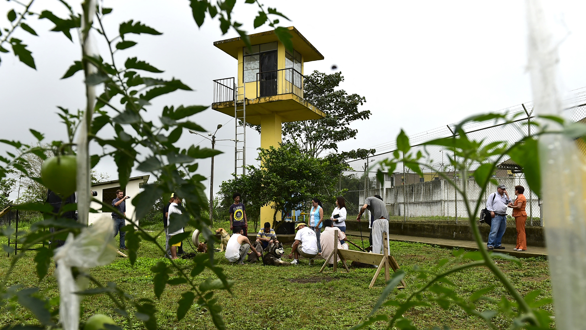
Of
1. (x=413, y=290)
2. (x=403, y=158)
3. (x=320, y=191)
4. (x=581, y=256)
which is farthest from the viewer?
(x=320, y=191)

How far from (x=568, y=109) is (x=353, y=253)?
657cm

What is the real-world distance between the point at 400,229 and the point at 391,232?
472 mm

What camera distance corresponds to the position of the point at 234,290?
5.63 metres

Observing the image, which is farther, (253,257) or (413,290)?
(253,257)

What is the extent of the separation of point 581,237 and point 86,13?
0.75 meters

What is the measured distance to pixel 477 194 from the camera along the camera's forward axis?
11.7 metres

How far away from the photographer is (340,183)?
17.1m

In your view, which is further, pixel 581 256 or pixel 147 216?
pixel 147 216

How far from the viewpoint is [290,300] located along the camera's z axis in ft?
16.7

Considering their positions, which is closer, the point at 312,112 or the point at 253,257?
the point at 253,257

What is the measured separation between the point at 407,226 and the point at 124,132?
538 inches

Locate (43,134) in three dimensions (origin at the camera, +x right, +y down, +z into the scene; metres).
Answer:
(-0.61, -0.07, 1.01)

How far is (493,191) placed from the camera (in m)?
10.5

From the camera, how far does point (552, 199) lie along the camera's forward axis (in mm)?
494

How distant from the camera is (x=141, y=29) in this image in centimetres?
89

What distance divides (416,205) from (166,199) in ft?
44.2

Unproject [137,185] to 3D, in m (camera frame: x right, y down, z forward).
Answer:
(-6.96, 0.92, 18.36)

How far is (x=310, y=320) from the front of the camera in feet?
13.8

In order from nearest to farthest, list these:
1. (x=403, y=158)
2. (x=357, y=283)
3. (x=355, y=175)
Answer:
(x=403, y=158)
(x=357, y=283)
(x=355, y=175)

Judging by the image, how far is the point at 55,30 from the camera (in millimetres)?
822

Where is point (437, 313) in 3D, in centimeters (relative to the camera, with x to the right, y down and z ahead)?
(154, 158, 445)

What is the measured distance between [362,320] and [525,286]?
9.76 feet
